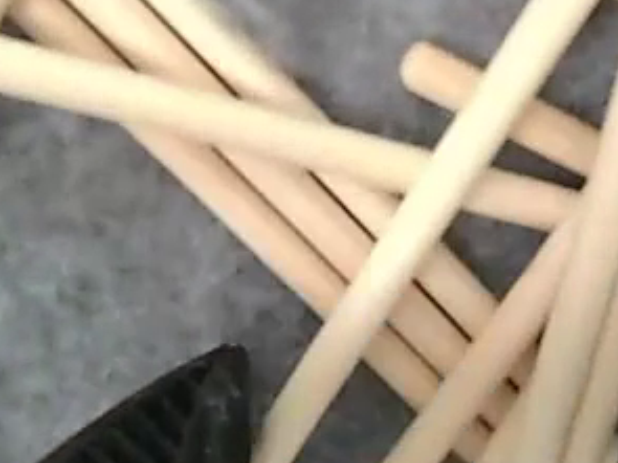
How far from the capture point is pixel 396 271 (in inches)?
4.22

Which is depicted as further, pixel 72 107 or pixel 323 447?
pixel 323 447

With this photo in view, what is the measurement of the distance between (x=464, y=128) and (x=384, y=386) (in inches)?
1.58

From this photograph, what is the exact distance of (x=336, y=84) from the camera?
0.11 meters

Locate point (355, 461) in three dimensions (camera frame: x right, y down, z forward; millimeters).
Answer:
(6, 32, 130)

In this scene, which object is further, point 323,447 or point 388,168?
point 323,447

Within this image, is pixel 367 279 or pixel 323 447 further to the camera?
pixel 323 447

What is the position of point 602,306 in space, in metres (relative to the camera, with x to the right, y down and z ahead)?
(0.033, 0.009, 0.107)

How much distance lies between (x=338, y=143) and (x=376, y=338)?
0.091ft

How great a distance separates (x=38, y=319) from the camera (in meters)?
0.12

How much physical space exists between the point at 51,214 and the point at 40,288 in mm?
10

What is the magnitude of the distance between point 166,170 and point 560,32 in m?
0.05

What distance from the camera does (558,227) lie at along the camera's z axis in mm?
112

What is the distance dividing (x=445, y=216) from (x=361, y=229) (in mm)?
12

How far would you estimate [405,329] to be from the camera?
0.394ft

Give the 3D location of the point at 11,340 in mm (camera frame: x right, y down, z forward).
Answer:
(-38, 14, 123)

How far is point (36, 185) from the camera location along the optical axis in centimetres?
11.6

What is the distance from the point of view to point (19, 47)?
99mm

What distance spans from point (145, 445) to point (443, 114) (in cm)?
5.2

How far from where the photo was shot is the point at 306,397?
113 millimetres

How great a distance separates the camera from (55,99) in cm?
10.1
